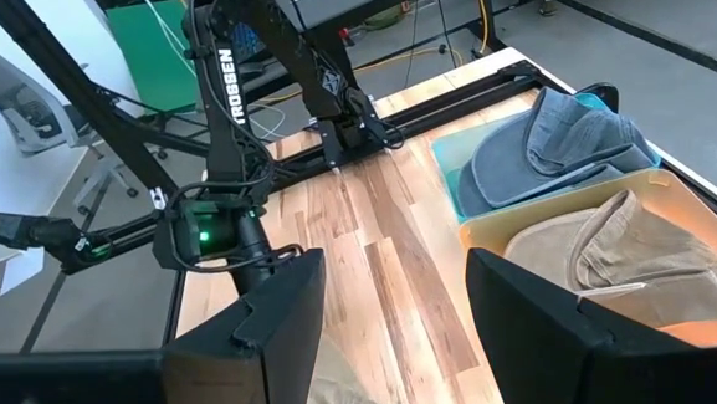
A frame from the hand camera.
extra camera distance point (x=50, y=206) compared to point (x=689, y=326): 8 ft
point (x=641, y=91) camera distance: 6 ft
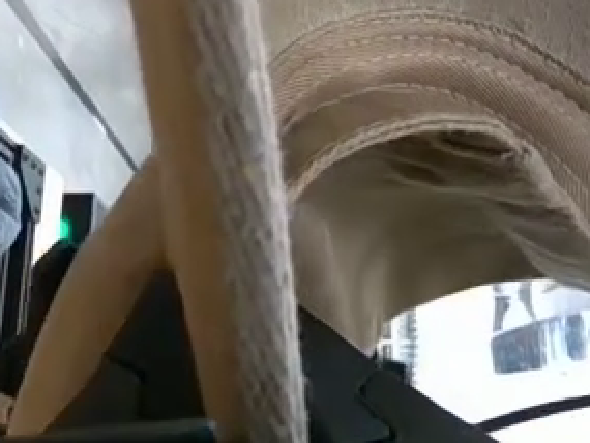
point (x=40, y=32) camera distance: 9 ft
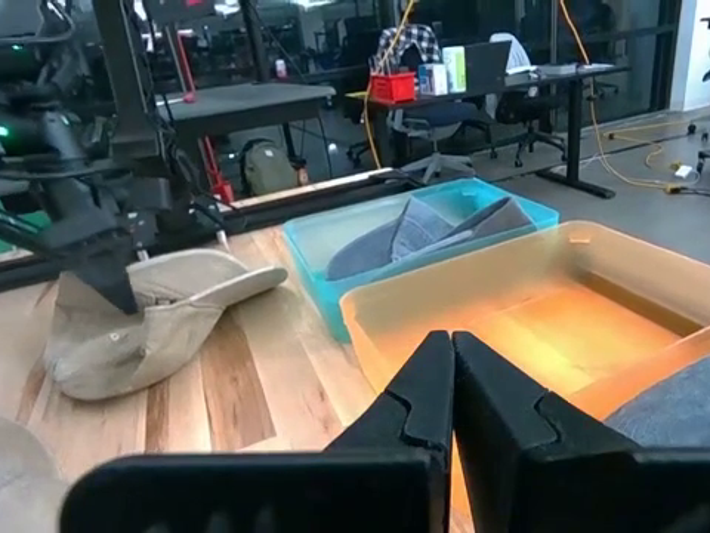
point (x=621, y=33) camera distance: 13 ft
